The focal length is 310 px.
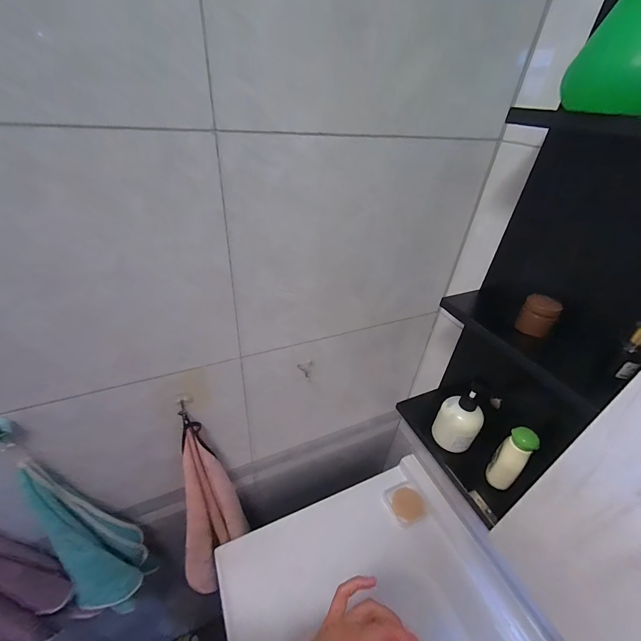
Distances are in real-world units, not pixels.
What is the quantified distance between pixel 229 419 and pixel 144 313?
27.8 cm

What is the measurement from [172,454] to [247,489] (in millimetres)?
250

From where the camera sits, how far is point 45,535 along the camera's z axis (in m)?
0.51

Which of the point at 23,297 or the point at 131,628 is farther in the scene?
the point at 131,628

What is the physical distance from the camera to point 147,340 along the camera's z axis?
410 millimetres

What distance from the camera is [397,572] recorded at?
0.65 metres

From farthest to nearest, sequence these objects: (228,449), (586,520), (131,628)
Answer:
(131,628) → (228,449) → (586,520)

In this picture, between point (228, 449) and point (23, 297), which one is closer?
point (23, 297)

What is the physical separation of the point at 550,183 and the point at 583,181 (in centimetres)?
3.4

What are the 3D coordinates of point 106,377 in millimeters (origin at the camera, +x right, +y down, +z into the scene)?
(-278, 75, 403)

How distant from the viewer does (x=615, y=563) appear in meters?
0.29

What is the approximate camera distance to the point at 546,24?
0.38 metres

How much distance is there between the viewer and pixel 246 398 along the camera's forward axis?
548 millimetres

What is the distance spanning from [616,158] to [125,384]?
0.64 metres

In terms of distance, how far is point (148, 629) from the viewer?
96.4cm

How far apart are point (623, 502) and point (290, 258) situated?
0.41 meters

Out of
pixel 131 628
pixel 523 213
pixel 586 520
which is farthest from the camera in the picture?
pixel 131 628

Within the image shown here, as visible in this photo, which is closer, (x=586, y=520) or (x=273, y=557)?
(x=586, y=520)

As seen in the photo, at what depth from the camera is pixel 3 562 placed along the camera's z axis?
49.9cm

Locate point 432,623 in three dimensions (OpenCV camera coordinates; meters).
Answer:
(0.215, 0.582, 0.594)

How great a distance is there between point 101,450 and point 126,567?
29.1 centimetres

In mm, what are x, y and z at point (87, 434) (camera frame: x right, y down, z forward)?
(-335, 163, 444)

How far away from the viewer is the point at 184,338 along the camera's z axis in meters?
0.45
